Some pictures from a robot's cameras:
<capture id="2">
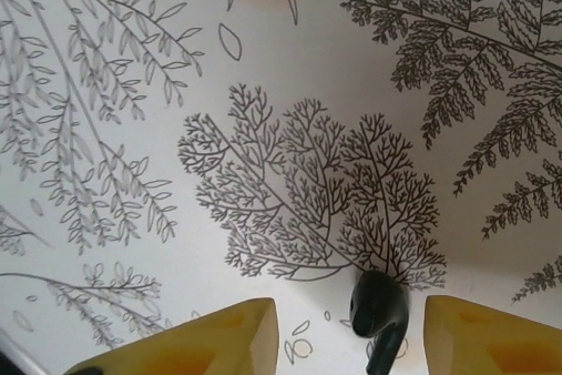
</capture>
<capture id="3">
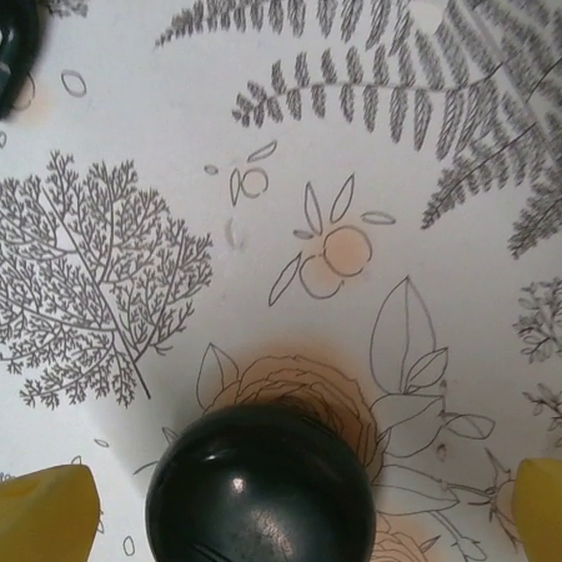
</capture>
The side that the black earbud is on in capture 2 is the right.
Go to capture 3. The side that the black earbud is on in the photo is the left.
